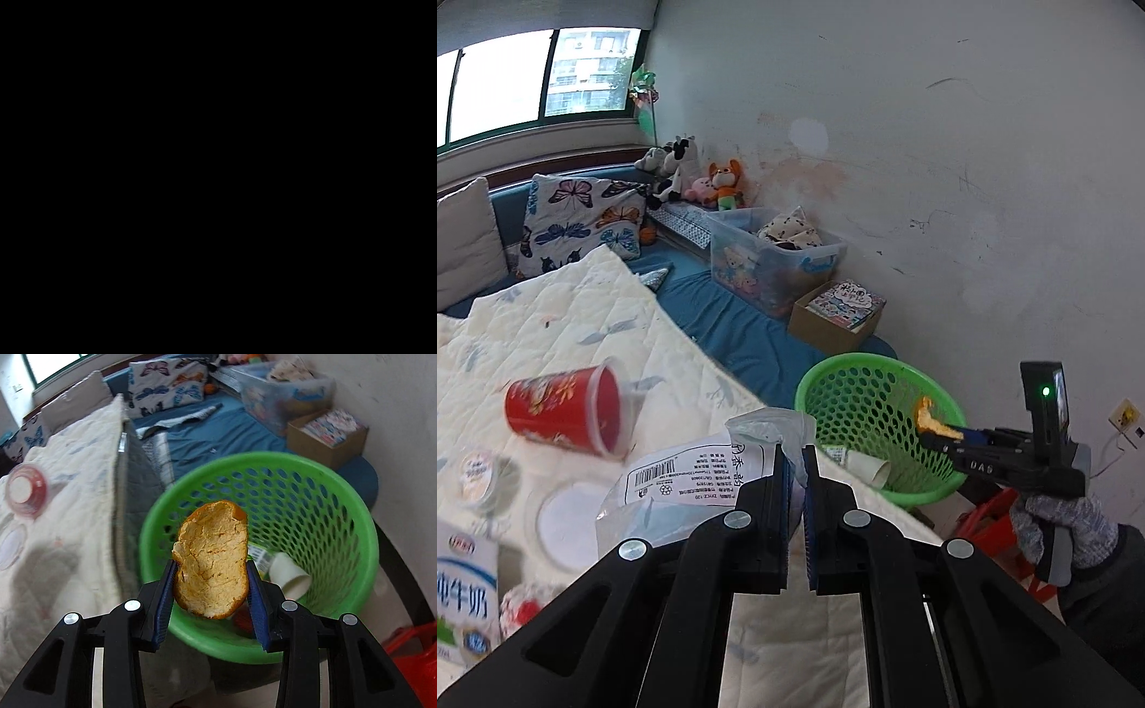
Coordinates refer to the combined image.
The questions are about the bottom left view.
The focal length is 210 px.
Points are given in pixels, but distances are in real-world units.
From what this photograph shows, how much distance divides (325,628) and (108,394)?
1.719 metres

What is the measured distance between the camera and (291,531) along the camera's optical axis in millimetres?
373

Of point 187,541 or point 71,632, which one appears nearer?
point 71,632

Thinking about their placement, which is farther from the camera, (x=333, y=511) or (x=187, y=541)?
(x=333, y=511)

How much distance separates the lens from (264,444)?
2.487 ft

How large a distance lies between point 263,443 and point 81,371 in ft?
7.185

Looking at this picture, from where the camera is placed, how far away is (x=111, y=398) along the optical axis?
3.849ft

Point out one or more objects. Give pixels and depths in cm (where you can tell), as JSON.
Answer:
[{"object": "green basket", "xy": [337, 494], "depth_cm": 24.2}, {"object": "white cup", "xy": [288, 573], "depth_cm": 35.6}, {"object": "orange peel", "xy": [212, 561], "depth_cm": 11.4}, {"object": "red stool", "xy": [436, 650]}]

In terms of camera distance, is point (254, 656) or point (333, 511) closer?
point (254, 656)

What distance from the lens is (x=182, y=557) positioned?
11.4cm

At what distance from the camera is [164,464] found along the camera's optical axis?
80.5 centimetres

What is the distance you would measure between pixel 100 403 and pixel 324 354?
146.7 centimetres

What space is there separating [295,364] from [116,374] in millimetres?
1317

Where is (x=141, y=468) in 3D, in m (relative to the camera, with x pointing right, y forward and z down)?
(-0.161, 0.401, -0.129)

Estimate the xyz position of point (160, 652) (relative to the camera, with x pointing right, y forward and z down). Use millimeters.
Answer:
(-51, 160, 111)

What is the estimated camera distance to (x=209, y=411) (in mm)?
1004

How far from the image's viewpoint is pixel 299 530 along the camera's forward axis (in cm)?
35.3

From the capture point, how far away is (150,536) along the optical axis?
0.769ft
